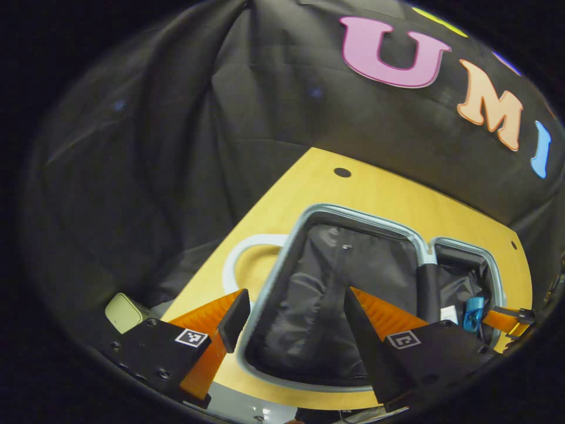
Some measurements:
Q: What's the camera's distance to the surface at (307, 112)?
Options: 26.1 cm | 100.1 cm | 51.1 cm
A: 51.1 cm
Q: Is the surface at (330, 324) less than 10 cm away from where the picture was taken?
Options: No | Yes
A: No
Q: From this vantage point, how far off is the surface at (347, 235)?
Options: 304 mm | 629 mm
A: 304 mm
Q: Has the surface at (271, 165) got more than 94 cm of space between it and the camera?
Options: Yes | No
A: No
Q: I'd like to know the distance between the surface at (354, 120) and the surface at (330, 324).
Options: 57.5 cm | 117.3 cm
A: 57.5 cm
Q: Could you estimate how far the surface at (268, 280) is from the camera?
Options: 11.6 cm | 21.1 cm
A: 21.1 cm
